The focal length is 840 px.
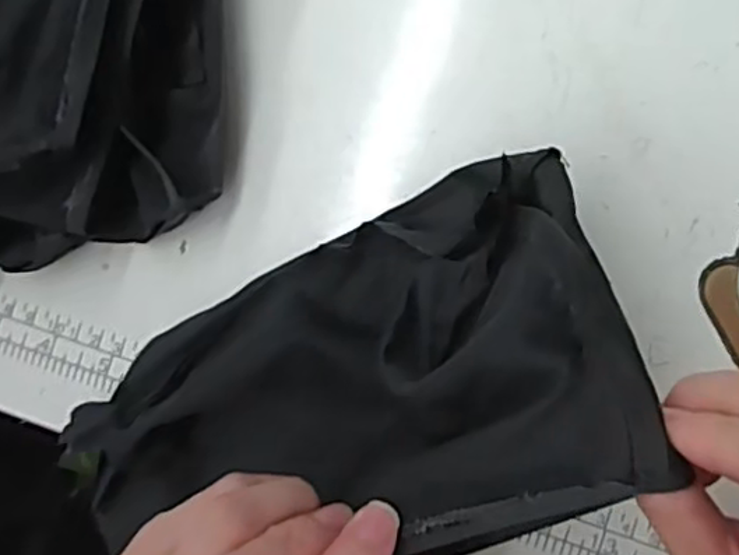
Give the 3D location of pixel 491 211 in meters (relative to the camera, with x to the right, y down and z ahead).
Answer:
(0.035, -0.019, 0.234)

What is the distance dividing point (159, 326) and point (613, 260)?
174 mm

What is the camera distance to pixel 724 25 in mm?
293

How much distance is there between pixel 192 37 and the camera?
331 mm

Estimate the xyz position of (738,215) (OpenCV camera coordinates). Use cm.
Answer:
(13.3, -2.2, 28.9)

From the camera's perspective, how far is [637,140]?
299mm

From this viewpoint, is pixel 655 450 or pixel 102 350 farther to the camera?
pixel 102 350

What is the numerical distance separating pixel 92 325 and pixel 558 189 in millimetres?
200

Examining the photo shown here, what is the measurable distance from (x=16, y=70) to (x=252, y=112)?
0.269ft

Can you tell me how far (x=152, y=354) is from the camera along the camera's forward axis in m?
0.33

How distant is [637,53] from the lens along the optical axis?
0.986 feet

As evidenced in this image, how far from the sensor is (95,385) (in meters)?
0.34

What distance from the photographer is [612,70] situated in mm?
302

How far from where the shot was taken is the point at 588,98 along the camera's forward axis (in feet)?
0.99

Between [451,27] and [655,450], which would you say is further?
[451,27]

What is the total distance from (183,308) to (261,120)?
0.257ft

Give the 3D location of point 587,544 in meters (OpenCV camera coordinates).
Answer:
(0.080, 0.097, 0.298)

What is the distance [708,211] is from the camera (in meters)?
0.29

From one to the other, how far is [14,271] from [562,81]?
22.7cm

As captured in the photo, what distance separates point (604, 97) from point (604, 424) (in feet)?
0.48

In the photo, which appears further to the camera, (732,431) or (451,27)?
(451,27)
